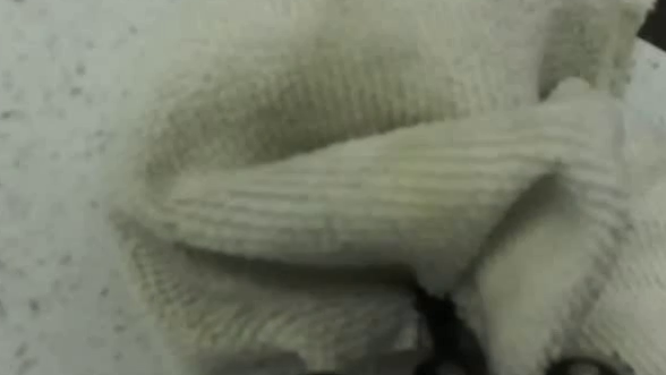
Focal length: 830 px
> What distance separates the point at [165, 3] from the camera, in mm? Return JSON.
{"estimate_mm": 148}
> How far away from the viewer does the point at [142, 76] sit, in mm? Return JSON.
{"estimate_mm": 145}
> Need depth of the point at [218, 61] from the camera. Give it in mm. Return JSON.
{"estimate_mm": 138}
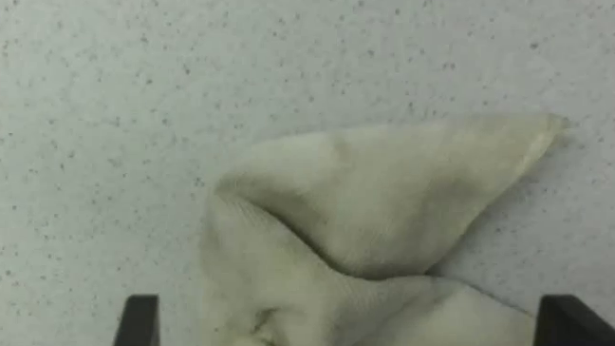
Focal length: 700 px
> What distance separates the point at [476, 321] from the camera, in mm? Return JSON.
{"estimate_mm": 347}
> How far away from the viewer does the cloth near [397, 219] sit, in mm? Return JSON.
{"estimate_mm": 326}
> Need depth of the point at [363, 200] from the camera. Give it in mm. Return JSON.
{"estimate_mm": 322}
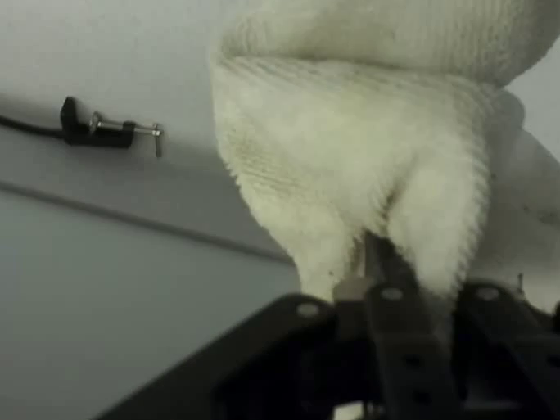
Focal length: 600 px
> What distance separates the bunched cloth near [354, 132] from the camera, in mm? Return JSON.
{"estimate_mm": 145}
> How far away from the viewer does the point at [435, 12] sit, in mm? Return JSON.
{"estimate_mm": 140}
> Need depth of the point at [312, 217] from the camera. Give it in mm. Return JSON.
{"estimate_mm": 161}
